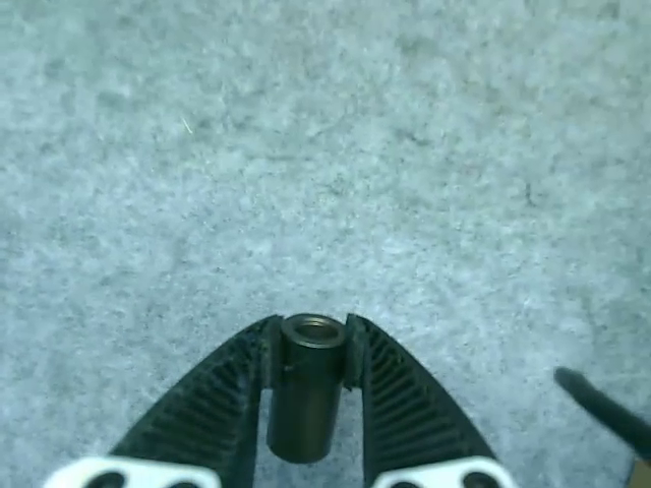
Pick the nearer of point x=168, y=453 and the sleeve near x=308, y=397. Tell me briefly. Point x=168, y=453, I think.
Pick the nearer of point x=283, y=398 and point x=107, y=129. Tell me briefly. Point x=283, y=398, I think.
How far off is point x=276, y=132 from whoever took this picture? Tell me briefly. Around 15.4 cm.
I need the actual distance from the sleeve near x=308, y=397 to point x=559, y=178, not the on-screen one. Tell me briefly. Around 10.6 cm, point to point.
